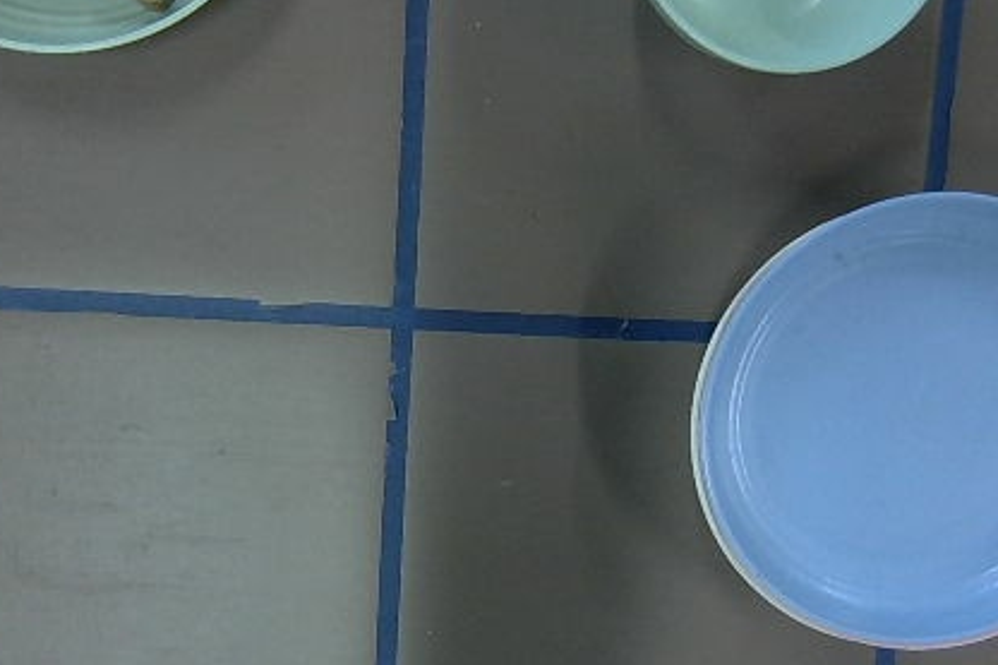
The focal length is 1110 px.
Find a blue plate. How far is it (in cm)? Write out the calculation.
Position in the image: (929, 399)
Edges: (924, 195), (924, 646)
Span in pixels = 646 - 195 = 451 px
Actual span ≈ 20.4 cm
Depth = focal length · actual span / span in pixels = 1110 · 20.4 / 451 = 50.2 cm
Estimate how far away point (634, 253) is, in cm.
51.3
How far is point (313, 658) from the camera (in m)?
0.53
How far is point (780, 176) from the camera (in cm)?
51.3
